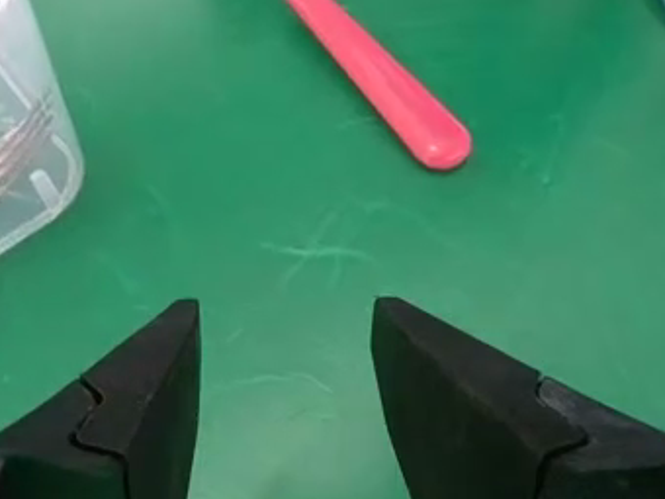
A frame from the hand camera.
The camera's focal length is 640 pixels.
* **estimated 3D distance, the surface at (130, 36) to the surface at (511, 44):** 14.9 cm.
* **the surface at (548, 208) range from camera:** 20.9 cm.
* **the surface at (511, 44) observed depth:** 24.4 cm.
* **the surface at (646, 431) to the surface at (548, 208) dist:** 14.7 cm.
* **distance the surface at (521, 4) to the surface at (147, 366):** 23.0 cm.
* **the surface at (130, 36) depth from viewpoint:** 24.9 cm.
* **closer: the surface at (94, 321) or the surface at (646, 431):** The surface at (646, 431).
